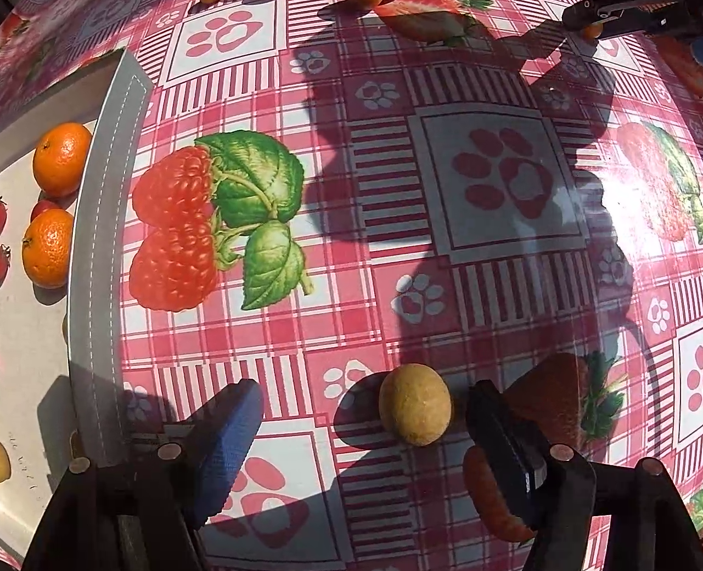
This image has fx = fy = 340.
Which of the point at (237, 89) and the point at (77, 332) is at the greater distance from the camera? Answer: the point at (237, 89)
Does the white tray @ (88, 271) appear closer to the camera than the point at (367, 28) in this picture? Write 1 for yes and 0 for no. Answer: 1
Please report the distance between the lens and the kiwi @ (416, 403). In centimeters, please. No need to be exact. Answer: 10 cm
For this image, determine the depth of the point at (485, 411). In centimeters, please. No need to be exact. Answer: 9 cm
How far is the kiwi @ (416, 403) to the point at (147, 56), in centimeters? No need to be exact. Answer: 25 cm
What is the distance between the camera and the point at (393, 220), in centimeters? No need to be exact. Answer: 13 cm
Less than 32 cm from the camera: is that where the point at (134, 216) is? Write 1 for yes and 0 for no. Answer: 1
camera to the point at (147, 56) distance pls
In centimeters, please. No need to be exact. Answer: 15 cm
